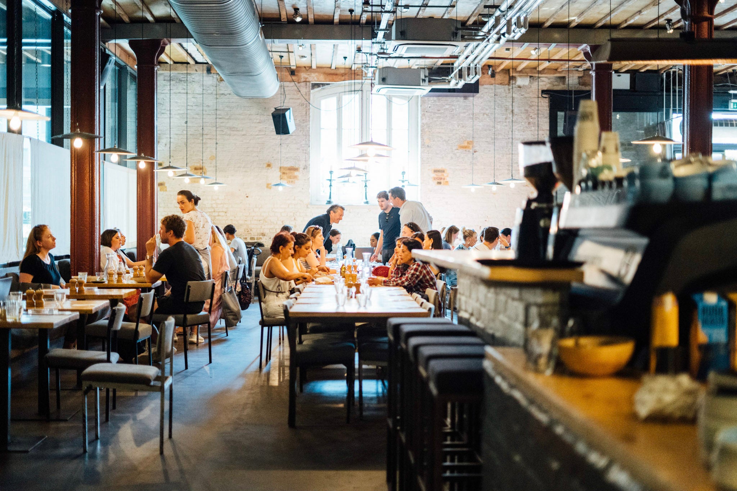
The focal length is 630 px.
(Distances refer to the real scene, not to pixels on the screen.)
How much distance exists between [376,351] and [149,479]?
165 centimetres

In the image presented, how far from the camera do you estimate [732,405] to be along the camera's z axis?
1.04 meters

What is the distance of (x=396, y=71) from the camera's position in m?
9.66

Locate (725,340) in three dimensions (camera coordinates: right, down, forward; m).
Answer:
(0.87, 0.23, 1.54)

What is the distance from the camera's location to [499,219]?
13477mm

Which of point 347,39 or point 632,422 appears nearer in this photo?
point 632,422

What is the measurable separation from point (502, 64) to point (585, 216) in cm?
1163

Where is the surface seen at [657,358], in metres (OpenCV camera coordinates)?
(0.68, 0.27, 1.49)

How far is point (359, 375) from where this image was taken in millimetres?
4309

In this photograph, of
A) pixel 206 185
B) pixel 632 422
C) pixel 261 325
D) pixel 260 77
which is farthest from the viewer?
pixel 206 185

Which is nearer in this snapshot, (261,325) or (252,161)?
(261,325)

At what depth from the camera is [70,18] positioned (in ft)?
28.9

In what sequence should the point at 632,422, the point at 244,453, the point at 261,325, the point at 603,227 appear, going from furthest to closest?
the point at 261,325, the point at 244,453, the point at 603,227, the point at 632,422

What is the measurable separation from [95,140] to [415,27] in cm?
418

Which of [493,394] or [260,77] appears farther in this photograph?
[260,77]

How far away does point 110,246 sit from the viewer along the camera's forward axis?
23.1 ft

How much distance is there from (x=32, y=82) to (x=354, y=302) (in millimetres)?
5612

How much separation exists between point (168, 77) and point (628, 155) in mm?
9661

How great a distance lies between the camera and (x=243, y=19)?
22.2 ft

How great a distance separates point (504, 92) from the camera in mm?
13312

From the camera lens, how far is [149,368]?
12.3 ft

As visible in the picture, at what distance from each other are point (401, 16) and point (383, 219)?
3430mm

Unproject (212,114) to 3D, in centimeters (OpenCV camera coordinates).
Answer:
(-321, -270, 1298)
